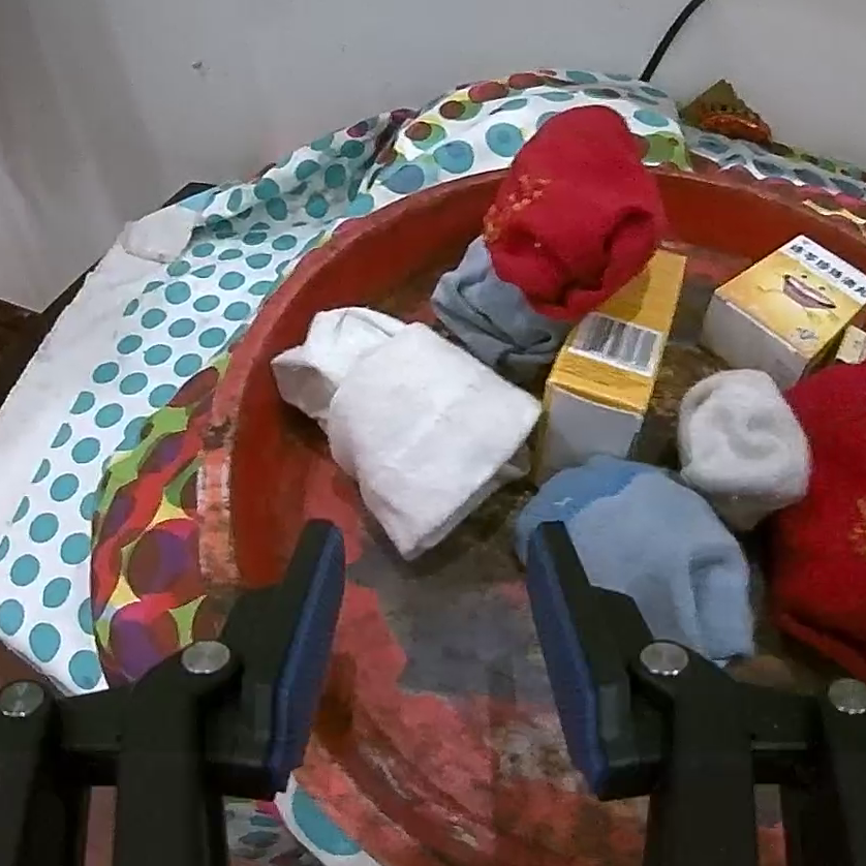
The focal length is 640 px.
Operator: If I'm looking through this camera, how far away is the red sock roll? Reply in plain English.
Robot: The distance between the lens and the red sock roll is 7 inches.
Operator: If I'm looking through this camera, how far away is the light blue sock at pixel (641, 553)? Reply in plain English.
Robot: The distance between the lens and the light blue sock at pixel (641, 553) is 6 inches.
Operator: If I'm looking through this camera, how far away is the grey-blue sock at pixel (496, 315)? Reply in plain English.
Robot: The distance between the lens and the grey-blue sock at pixel (496, 315) is 9 inches.
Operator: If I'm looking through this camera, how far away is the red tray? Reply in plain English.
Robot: The distance between the lens and the red tray is 5 inches.
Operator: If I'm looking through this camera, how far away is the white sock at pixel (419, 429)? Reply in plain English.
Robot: The distance between the lens and the white sock at pixel (419, 429) is 7 inches.
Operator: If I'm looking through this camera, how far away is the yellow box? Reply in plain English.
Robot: The distance between the lens and the yellow box is 7 inches.
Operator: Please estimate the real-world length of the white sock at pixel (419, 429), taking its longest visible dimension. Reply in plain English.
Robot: Lengthwise, the white sock at pixel (419, 429) comes in at around 3 inches.
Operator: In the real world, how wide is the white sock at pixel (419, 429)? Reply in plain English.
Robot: The white sock at pixel (419, 429) has a width of 2 inches.
